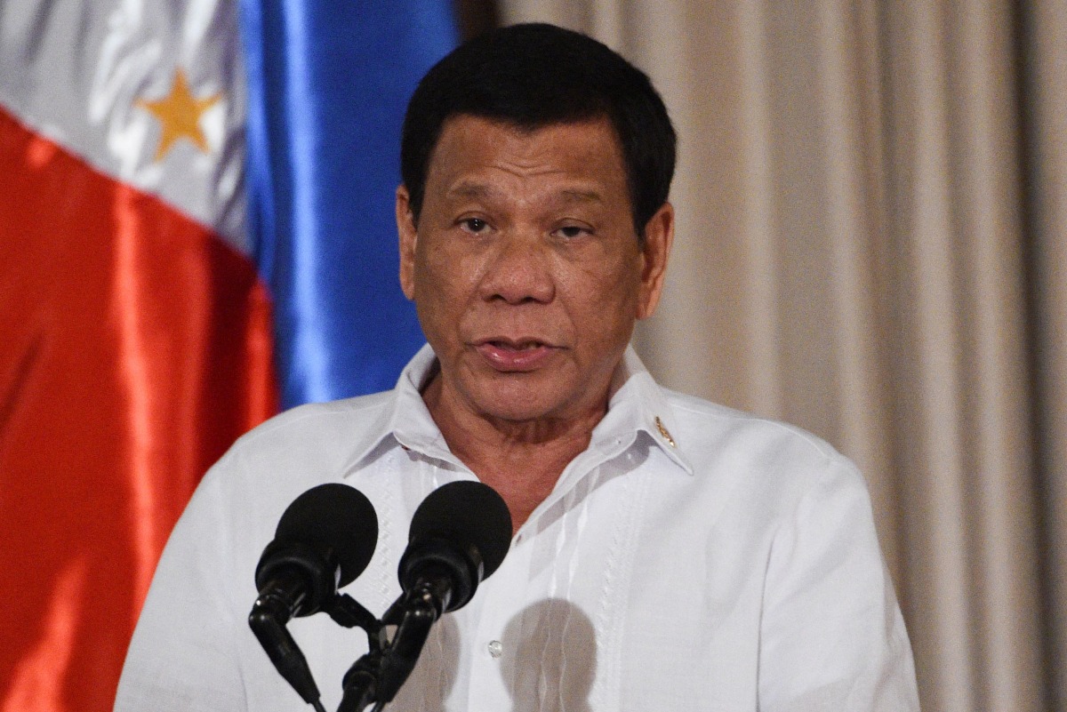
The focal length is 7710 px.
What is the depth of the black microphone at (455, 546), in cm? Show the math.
Edge pixels: (501, 496), (443, 610)
True size parallel to the image plane ≈ 7.1 cm
Size in the image = √((501 - 443)² + (610 - 496)²) = 128 px
Distance = focal length × true size / size in the image = 7710 × 7.1 / 128 = 427.7 cm
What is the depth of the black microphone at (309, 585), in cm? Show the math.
Edge pixels: (314, 486), (317, 711)
True size parallel to the image plane ≈ 12.6 cm
Size in the image = √((317 - 314)² + (711 - 486)²) = 225 px
Distance = focal length × true size / size in the image = 7710 × 12.6 / 225 = 431.8 cm
